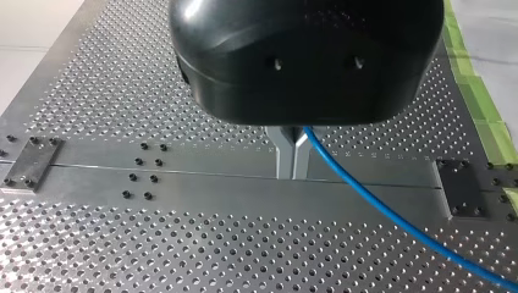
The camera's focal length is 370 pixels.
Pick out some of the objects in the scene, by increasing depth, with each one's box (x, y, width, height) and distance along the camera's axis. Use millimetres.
- gray metal plate: [0, 167, 518, 125]; 487 mm
- green tape: [443, 0, 75, 165]; 601 mm

